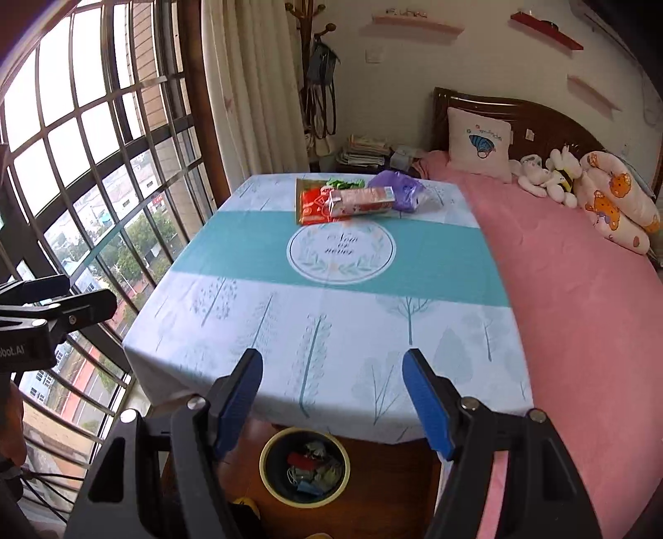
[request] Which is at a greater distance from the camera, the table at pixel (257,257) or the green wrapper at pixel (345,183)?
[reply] the green wrapper
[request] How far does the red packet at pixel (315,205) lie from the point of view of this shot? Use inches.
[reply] roughly 21.3 in
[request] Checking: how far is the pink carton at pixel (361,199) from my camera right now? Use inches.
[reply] roughly 19.5 in
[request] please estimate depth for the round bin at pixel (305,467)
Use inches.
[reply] roughly 25.9 in
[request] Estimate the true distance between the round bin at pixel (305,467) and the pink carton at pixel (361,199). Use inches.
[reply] roughly 31.2 in
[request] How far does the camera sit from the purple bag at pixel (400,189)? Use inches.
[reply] roughly 22.0 in
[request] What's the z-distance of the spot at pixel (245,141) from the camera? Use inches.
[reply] roughly 29.9 in
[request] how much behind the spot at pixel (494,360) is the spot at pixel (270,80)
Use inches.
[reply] roughly 16.0 in
